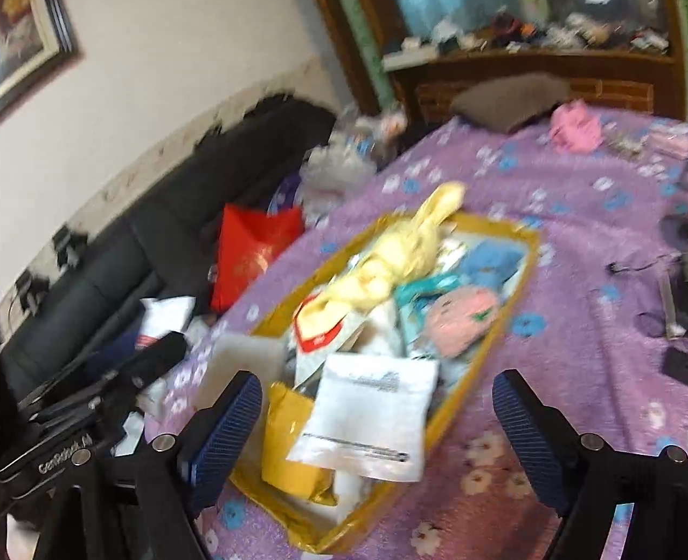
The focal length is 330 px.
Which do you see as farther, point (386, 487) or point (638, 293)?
point (638, 293)

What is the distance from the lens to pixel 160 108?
1127 millimetres

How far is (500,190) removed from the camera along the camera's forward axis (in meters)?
0.386

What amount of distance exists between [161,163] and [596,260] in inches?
57.64

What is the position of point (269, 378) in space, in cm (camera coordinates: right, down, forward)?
(-5.9, 7.6, 24.8)

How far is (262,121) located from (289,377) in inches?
51.59

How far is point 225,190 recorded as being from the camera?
1.197m

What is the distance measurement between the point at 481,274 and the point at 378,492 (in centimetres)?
18.4

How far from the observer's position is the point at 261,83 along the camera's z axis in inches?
55.11

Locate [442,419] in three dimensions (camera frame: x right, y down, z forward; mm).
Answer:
(54, 78, 169)

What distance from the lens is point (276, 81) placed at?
4.749ft

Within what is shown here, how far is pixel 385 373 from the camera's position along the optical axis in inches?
7.88

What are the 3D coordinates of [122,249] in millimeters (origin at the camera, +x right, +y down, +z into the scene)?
(-793, -108, 989)

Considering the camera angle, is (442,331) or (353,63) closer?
(442,331)

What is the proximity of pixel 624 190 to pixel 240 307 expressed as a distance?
0.510 metres

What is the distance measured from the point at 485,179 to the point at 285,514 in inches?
17.53

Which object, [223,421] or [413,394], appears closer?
[223,421]

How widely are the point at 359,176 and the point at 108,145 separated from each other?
1040mm

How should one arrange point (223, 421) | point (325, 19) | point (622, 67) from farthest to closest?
point (325, 19) > point (622, 67) > point (223, 421)

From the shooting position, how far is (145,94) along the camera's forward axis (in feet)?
3.481

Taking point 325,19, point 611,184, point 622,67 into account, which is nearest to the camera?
point 611,184

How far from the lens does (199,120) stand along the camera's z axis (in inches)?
49.55

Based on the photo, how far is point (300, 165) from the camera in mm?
1345
